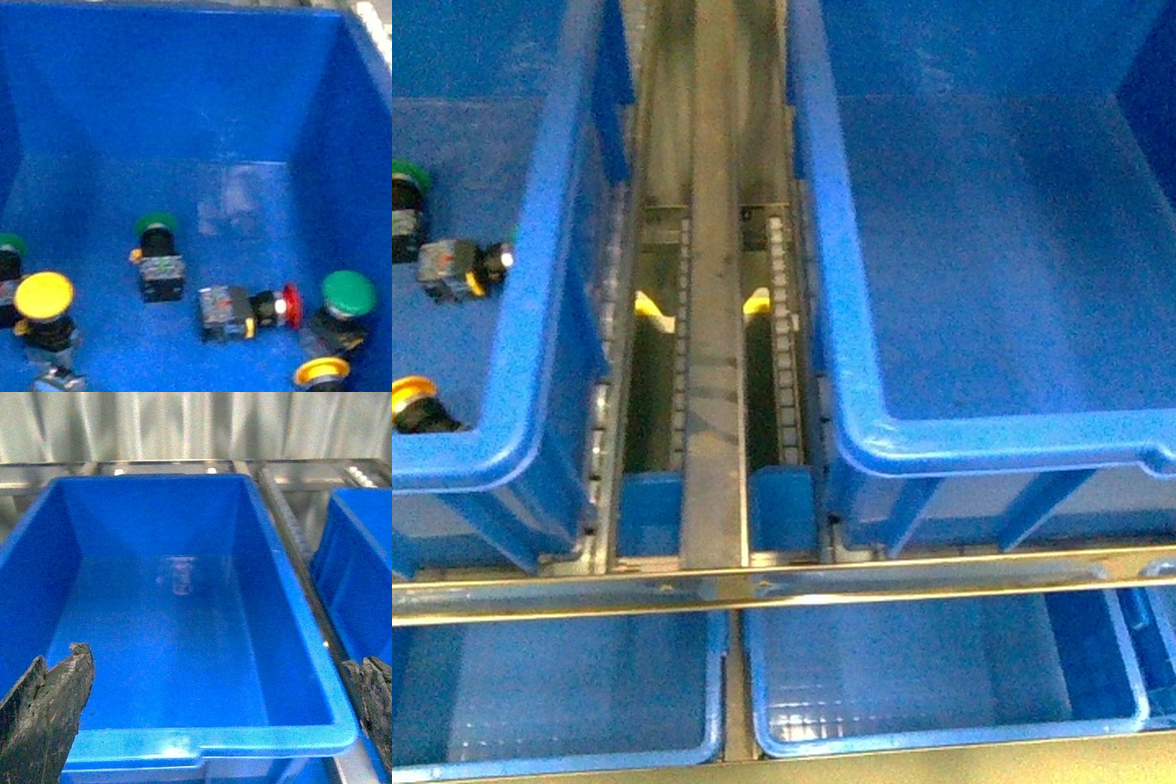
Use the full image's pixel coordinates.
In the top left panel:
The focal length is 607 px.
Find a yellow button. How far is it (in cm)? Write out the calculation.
Position in the image: (46, 297)
Endpoints: (14, 296), (73, 296)
Apparent size = 73 - 14 = 59 px
Real size ~ 4.1 cm
Depth = focal length * real size / apparent size = 607 * 4.1 / 59 = 42.2 cm
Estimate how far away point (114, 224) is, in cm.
58.3
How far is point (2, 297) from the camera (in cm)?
45.5
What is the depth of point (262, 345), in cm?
47.0
